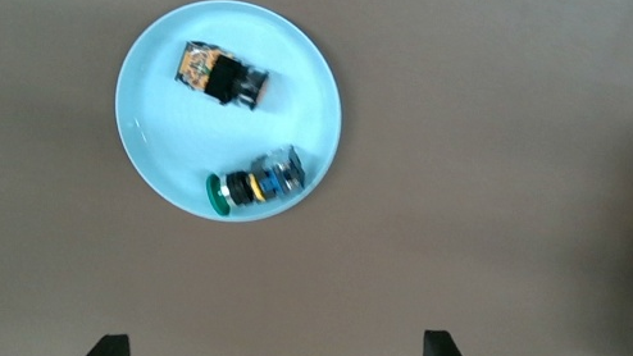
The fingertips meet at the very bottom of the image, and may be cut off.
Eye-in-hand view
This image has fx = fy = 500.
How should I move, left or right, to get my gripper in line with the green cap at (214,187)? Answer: left
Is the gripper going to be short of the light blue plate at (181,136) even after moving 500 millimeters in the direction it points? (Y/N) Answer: N
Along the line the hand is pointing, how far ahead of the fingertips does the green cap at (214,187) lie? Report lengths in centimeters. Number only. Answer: 25.5
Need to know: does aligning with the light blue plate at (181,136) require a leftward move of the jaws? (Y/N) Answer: Y
